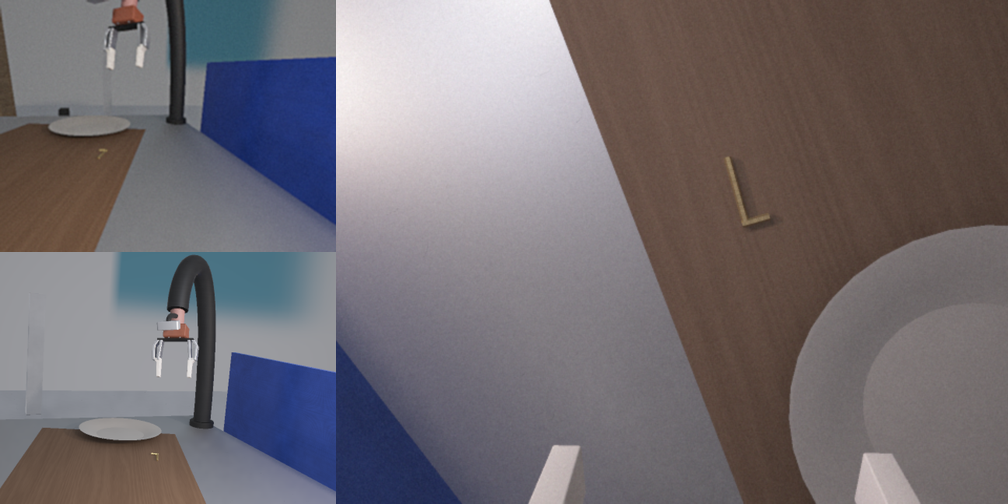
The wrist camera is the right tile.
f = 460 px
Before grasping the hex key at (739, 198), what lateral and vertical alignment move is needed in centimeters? 2.6cm right, 2.5cm up
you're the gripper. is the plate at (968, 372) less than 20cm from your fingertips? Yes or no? no
